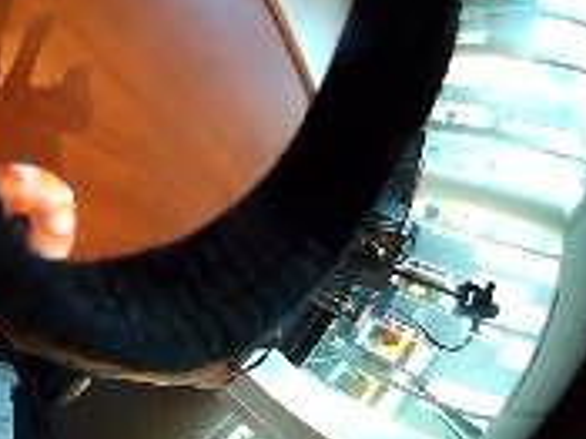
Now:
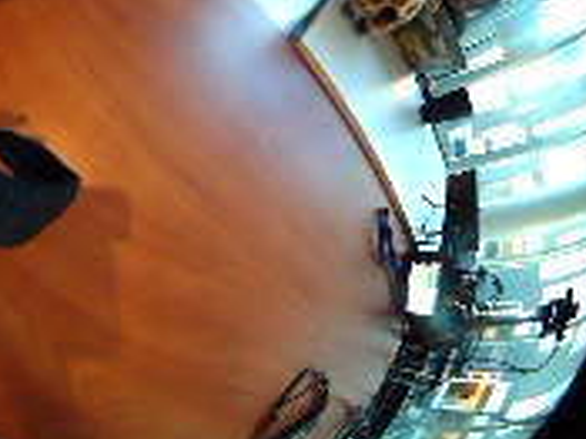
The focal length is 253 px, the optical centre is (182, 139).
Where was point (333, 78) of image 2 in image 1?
[283, 5]
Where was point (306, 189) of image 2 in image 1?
[235, 102]
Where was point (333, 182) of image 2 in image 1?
[264, 101]
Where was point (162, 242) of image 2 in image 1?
[95, 129]
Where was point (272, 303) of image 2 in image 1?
[190, 194]
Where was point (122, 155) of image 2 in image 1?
[65, 54]
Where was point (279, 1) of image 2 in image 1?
out of view
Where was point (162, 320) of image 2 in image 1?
[93, 194]
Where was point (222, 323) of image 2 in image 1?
[144, 203]
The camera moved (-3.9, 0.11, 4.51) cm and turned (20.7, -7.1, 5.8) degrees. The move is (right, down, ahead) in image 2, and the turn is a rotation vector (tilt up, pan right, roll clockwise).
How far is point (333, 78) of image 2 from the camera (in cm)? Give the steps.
Match in image 1: (283, 5)
Lens distortion: too large to triangulate
Depth by eye ≈ 37.1 cm
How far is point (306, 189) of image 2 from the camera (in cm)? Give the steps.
Match in image 1: (235, 102)
Lens distortion: too large to triangulate
Depth by eye ≈ 31.0 cm
